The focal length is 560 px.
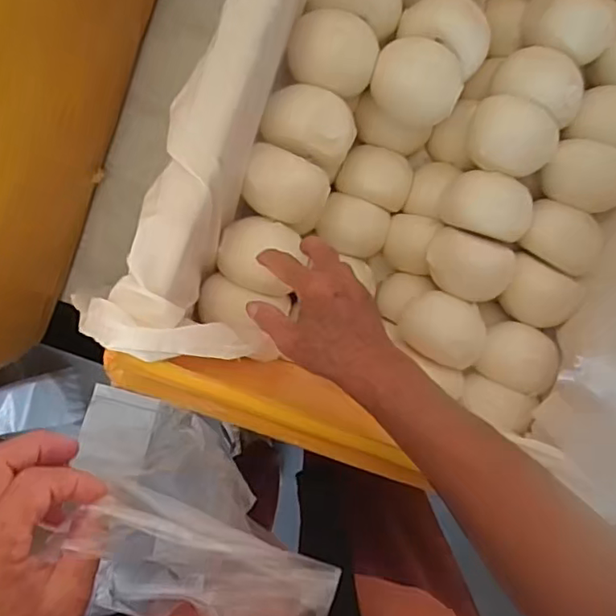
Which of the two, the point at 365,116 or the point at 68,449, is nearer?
the point at 68,449

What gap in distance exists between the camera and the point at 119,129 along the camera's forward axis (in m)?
0.674

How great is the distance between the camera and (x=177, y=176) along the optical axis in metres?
0.418

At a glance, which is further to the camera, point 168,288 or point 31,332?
point 31,332

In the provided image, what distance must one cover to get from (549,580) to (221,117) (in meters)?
0.355

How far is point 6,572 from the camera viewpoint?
9.80 inches

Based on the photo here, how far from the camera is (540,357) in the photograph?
0.572 metres

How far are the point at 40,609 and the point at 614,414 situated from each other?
0.428 metres

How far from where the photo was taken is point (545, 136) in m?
0.547

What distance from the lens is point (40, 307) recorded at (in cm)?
62.3

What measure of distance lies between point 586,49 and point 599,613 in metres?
0.516

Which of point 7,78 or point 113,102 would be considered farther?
point 113,102

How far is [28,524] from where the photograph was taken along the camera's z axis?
26.1 centimetres

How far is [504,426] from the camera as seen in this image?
0.565 metres

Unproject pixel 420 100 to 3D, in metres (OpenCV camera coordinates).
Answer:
(0.110, -0.203, 0.552)

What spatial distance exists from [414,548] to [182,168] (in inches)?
15.17

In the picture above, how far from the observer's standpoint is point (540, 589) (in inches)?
11.38

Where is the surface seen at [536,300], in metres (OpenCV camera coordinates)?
(0.244, -0.008, 0.600)

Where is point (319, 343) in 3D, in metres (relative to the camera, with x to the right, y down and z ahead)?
(0.008, 0.025, 0.398)

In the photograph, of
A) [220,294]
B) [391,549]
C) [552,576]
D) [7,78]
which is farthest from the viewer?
[220,294]

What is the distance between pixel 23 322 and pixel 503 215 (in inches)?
19.85

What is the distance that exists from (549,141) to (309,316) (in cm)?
32.5

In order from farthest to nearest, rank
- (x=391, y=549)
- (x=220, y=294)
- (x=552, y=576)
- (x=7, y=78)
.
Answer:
(x=220, y=294)
(x=391, y=549)
(x=7, y=78)
(x=552, y=576)
